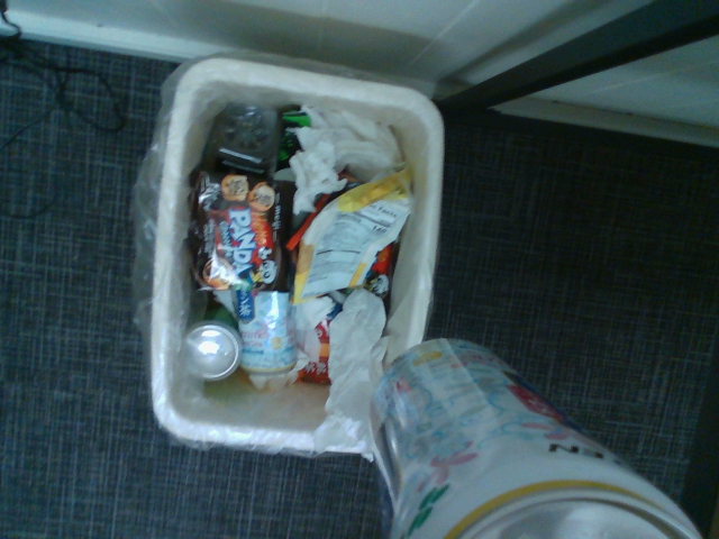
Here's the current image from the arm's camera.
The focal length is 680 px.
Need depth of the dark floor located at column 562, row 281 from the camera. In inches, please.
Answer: ~20.0 inches
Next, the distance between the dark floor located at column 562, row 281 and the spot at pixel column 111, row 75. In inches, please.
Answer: ~13.5 inches
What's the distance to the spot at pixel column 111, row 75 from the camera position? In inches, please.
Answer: ~17.2 inches
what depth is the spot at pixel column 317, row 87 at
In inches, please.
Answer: ~14.2 inches
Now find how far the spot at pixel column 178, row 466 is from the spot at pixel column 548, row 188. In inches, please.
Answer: ~13.1 inches
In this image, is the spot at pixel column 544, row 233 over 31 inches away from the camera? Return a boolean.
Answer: false
